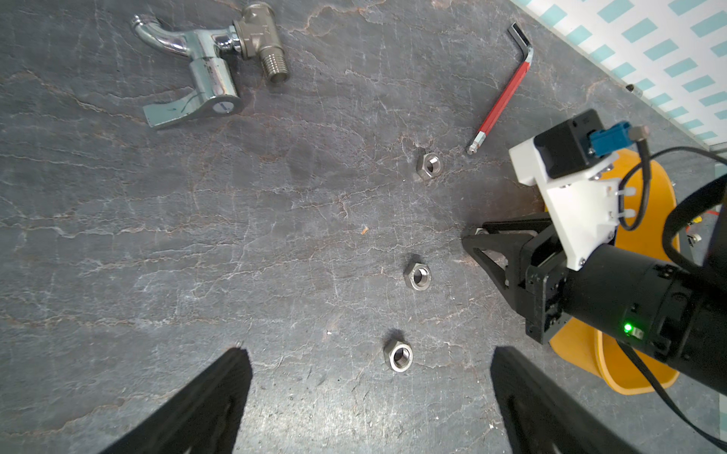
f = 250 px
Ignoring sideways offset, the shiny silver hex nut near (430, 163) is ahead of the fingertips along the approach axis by 7.9 inches.
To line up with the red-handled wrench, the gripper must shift right.
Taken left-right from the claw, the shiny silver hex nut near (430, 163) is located 2.7 inches to the right.
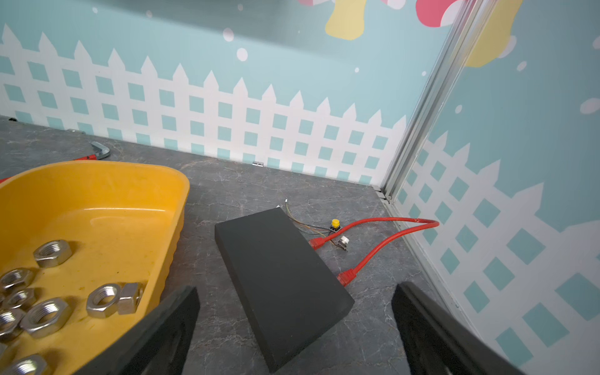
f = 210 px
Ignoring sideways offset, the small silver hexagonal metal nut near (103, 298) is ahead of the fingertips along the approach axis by 2.6 inches.
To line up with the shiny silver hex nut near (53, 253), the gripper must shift left.
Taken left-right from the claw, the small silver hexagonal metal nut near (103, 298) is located 7.1 inches to the left.
